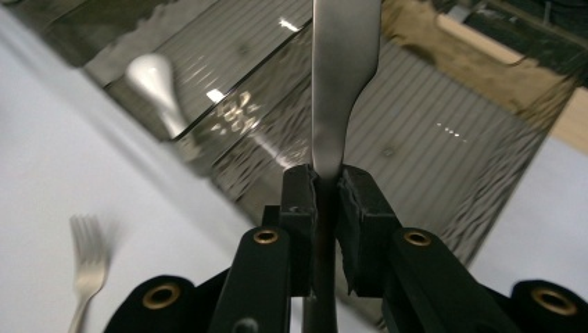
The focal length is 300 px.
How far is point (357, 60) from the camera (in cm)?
9.1
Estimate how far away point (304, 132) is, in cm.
27.7
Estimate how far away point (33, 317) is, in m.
0.227
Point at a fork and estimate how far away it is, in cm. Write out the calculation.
Location: (90, 250)
Edge pixels: (76, 274), (106, 274)
Apparent size = 106 − 76 = 30 px
Actual size ≈ 2.4 cm
Distance from the camera = focal length × actual size / apparent size = 300 × 2.4 / 30 = 24.0 cm
